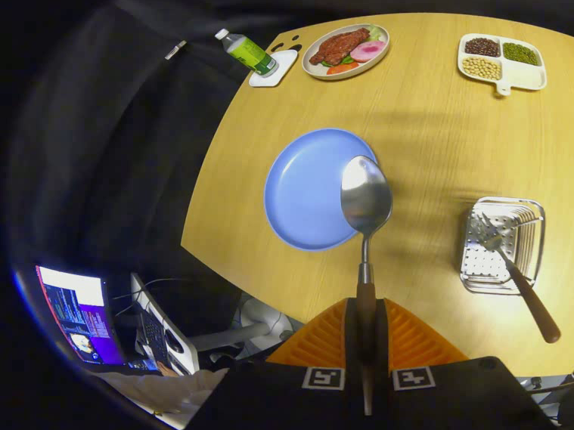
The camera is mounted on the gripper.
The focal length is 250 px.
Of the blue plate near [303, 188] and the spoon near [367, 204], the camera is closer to the spoon.
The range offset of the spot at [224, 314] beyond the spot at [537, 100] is 1.251 m.
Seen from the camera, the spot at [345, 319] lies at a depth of 0.111 m.
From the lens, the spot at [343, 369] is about 0.068 m away.
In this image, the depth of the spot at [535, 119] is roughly 0.189 m.
